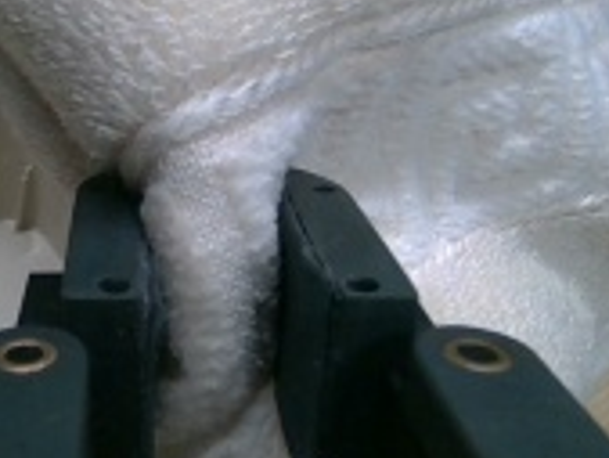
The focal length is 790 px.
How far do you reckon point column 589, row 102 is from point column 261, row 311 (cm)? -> About 7 cm.
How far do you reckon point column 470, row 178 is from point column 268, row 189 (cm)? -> About 4 cm.
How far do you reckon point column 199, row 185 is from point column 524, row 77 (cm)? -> About 6 cm.
